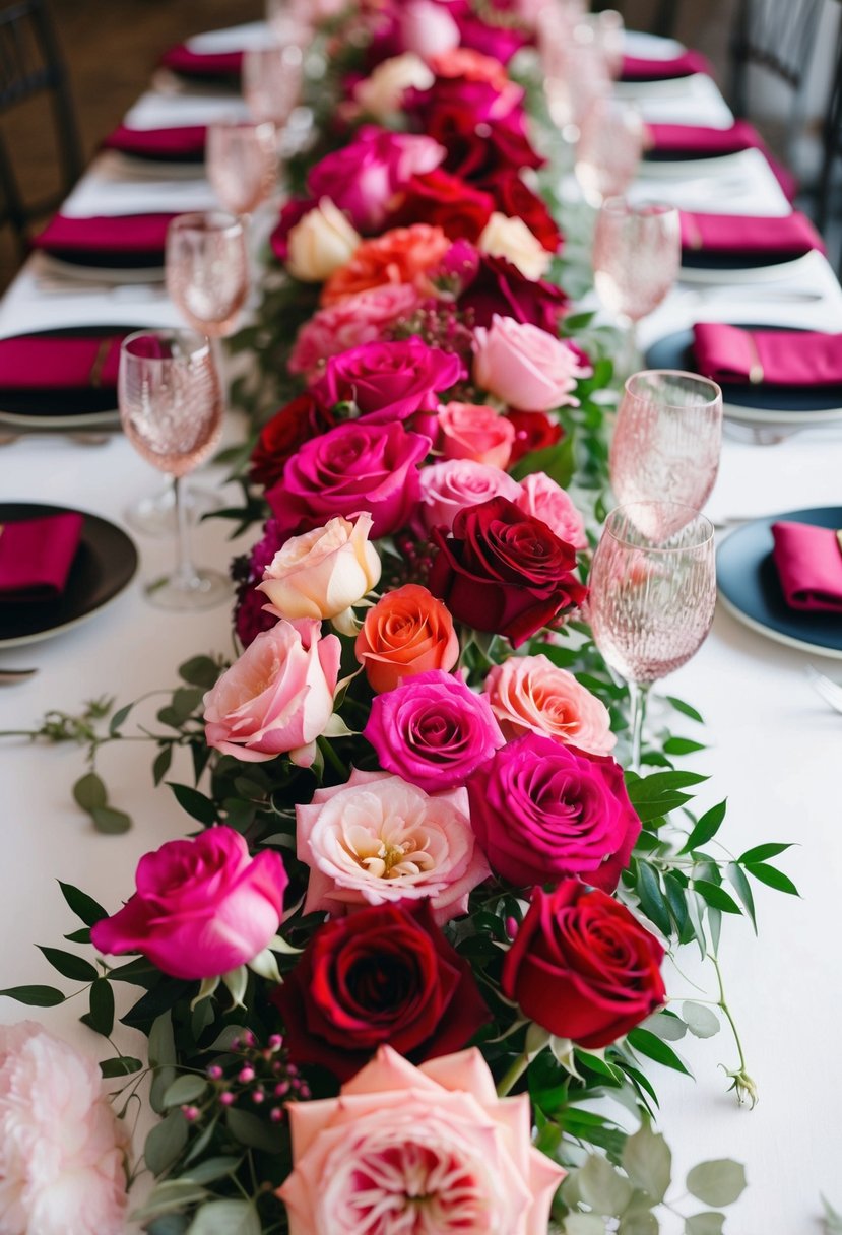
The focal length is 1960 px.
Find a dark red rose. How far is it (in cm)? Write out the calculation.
Location: (378, 990)
Edges: (281, 1011), (469, 973)
Apparent size = √((469 − 281)² + (1011 − 973)²) = 192 px
Real size ≈ 9.0 cm
Depth = focal length × real size ÷ apparent size = 1960 × 9.0 ÷ 192 = 91.9 cm
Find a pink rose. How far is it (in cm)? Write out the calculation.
Location: (199, 905)
Edges: (98, 948), (285, 873)
Apparent size = √((285 − 98)² + (948 − 873)²) = 201 px
Real size ≈ 9.5 cm
Depth = focal length × real size ÷ apparent size = 1960 × 9.5 ÷ 201 = 92.6 cm
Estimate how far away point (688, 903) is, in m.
1.095
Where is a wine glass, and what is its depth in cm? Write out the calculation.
Location: (174, 439)
Edges: (162, 330), (192, 606)
Apparent size = √((192 − 162)² + (606 − 330)²) = 278 px
Real size ≈ 20.0 cm
Depth = focal length × real size ÷ apparent size = 1960 × 20.0 ÷ 278 = 141.0 cm
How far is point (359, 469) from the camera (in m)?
1.189
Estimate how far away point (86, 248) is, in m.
2.088
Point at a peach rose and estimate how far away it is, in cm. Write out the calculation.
Location: (389, 847)
Edges: (298, 835), (482, 857)
Apparent size = √((482 − 298)² + (857 − 835)²) = 185 px
Real size ≈ 9.4 cm
Depth = focal length × real size ÷ apparent size = 1960 × 9.4 ÷ 185 = 99.6 cm
